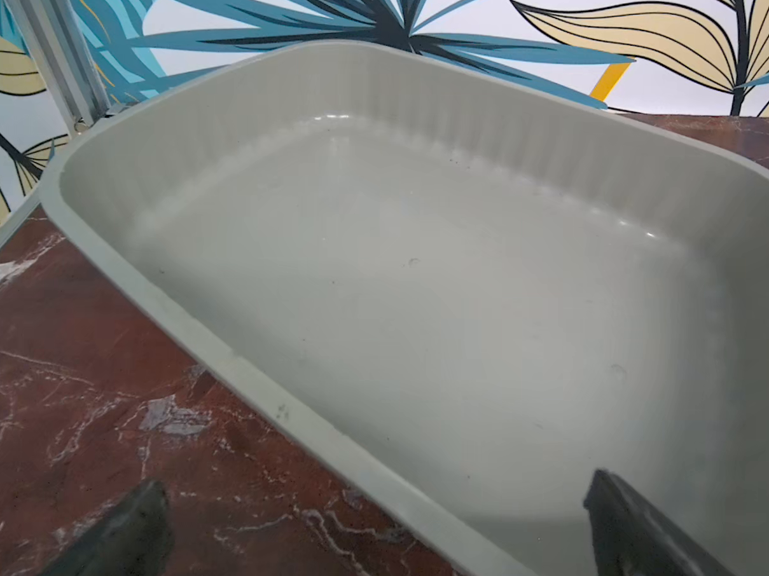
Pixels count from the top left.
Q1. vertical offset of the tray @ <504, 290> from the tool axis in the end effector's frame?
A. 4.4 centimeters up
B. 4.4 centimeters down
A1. B.

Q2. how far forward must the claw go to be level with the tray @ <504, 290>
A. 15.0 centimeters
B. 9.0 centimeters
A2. A.

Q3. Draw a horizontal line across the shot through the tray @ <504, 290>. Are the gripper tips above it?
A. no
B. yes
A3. A.

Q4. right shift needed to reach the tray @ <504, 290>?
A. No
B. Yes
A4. B.

